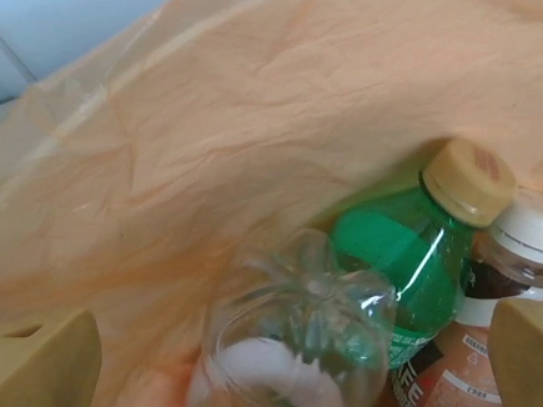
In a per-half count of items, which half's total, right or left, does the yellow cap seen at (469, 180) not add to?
left
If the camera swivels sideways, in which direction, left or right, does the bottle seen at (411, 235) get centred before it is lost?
right
